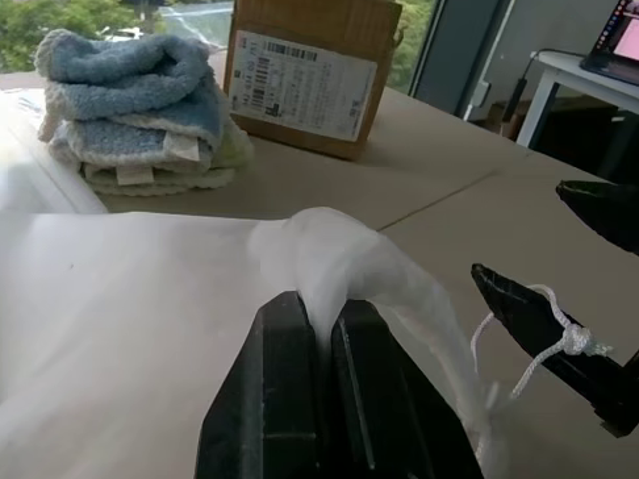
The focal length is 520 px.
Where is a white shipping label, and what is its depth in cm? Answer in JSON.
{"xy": [308, 88], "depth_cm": 45.1}
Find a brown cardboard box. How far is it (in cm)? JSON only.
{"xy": [314, 41], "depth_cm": 43.0}
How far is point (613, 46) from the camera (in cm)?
135.5
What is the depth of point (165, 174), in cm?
37.5
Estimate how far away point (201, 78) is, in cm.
36.1
